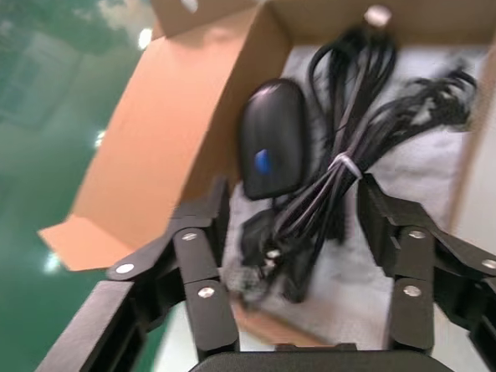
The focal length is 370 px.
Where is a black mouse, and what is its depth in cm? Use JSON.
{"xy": [273, 148], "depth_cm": 26.5}
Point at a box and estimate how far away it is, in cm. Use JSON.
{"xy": [217, 52], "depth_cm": 30.8}
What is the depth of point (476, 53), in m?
0.248
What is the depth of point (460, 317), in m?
0.108
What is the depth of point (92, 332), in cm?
8.3
